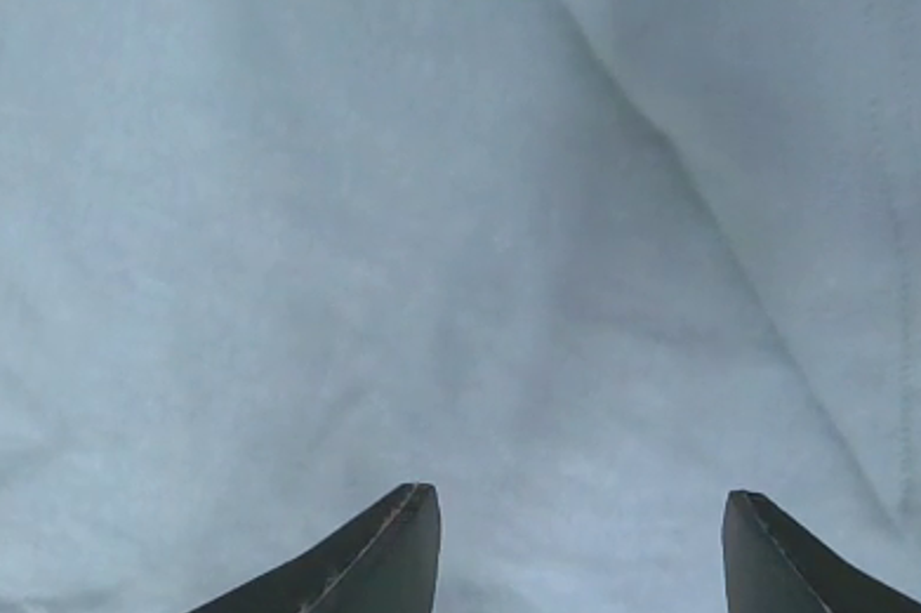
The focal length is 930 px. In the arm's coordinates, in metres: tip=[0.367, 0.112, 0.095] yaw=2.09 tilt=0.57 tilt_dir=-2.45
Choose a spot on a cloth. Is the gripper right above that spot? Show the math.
Cloth: at (425, 140)
Spot straight below the gripper: (617, 371)
Offset right in the image: about -0.045 m
Offset up in the image: about 0.054 m
Image right, in the arm's axes = (cos(yaw), sin(yaw)) = (cos(2.09), sin(2.09)) = (-0.496, 0.868)
Image up, in the arm's axes = (-sin(yaw), cos(yaw)) = (-0.868, -0.496)
Move = offset right * image right + offset up * image up = -0.045 * (-0.496, 0.868) + 0.054 * (-0.868, -0.496) = (-0.025, -0.066) m
New position = tip + move = (0.367, 0.112) + (-0.025, -0.066) = (0.342, 0.046) m
Length of the move = sqrt((-0.025)^2 + (-0.066)^2) = 0.071 m
Lined up (within 0.02 m)? 0.071 >= 0.02, so no
